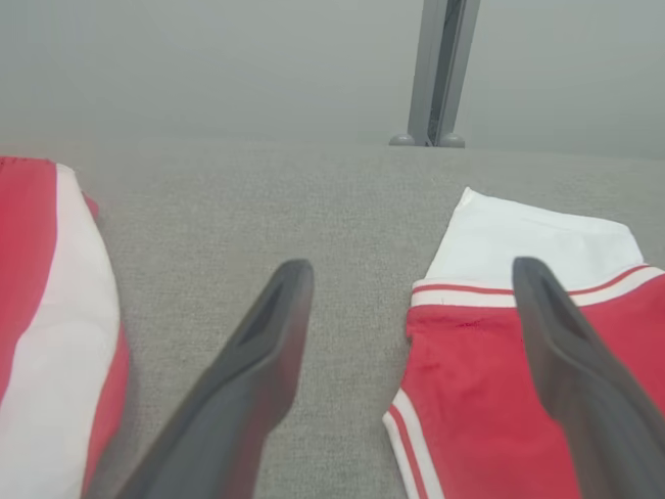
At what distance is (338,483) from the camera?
0.197 metres

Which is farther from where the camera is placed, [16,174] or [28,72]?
[28,72]

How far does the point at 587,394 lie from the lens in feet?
0.218

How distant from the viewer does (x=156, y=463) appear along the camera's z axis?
6.8cm

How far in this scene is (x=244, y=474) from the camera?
74 mm

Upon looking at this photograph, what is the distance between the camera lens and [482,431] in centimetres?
20.3

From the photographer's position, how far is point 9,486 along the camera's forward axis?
0.593 feet

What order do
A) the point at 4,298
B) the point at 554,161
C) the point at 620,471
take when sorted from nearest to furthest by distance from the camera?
the point at 620,471
the point at 4,298
the point at 554,161

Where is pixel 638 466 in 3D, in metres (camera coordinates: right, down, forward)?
(0.037, 0.027, 0.056)

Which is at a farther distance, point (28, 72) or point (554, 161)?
point (28, 72)

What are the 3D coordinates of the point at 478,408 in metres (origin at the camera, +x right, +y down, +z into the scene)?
(0.062, 0.069, 0.209)

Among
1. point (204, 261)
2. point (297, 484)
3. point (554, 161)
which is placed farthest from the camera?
point (554, 161)

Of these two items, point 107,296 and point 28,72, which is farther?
point 28,72

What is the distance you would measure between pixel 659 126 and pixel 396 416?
0.737m

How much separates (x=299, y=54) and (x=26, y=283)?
48.0 cm

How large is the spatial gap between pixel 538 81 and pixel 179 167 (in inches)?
20.40

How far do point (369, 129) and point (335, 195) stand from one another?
0.384 m

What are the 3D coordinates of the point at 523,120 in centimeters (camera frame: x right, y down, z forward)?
(28.1, -19.2, 70.4)

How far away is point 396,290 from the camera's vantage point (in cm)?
27.4

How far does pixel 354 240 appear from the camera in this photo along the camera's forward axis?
310 mm

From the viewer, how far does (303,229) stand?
319 mm

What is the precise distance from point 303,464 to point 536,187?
0.274 metres

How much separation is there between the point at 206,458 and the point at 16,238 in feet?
0.839
